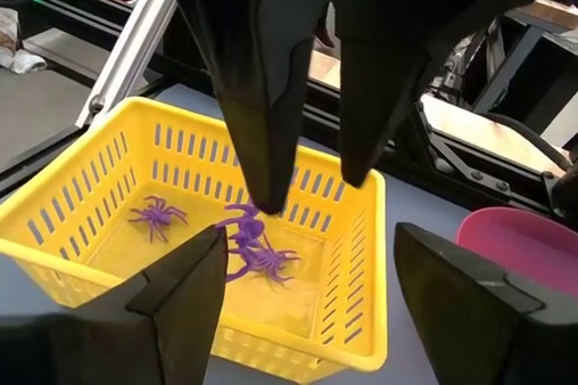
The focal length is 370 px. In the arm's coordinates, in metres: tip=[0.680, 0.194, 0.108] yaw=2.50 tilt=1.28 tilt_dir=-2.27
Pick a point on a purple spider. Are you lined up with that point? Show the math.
Purple spider: at (156, 214)
Going straight down, the gripper lands at: (271, 346)
Gap right in the image ~ -0.066 m
Gap up in the image ~ 0.083 m
Image right, in the arm's axes = (cos(yaw), sin(yaw)) = (cos(2.50), sin(2.50)) = (-0.801, 0.598)
Image up, in the arm's axes = (-sin(yaw), cos(yaw)) = (-0.598, -0.801)
Move = gap right * image right + gap up * image up = -0.066 * (-0.801, 0.598) + 0.083 * (-0.598, -0.801) = (0.003, -0.106) m
New position = tip + move = (0.680, 0.194) + (0.003, -0.106) = (0.683, 0.088) m
Length of the move = sqrt(0.003**2 + (-0.106)**2) = 0.106 m
Lined up (within 0.02 m)? 0.106 >= 0.02, so no
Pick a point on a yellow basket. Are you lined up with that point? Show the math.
Yellow basket: at (336, 295)
Going straight down, the gripper lands at: (271, 346)
Gap right in the image ~ 0.035 m
Gap up in the image ~ 0.037 m
Image right, in the arm's axes = (cos(yaw), sin(yaw)) = (cos(2.50), sin(2.50)) = (-0.801, 0.598)
Image up, in the arm's axes = (-sin(yaw), cos(yaw)) = (-0.598, -0.801)
Move = gap right * image right + gap up * image up = 0.035 * (-0.801, 0.598) + 0.037 * (-0.598, -0.801) = (-0.050, -0.009) m
New position = tip + move = (0.680, 0.194) + (-0.050, -0.009) = (0.630, 0.185) m
Length of the move = sqrt((-0.050)**2 + (-0.009)**2) = 0.051 m
Lined up (within 0.02 m)? 0.051 >= 0.02, so no
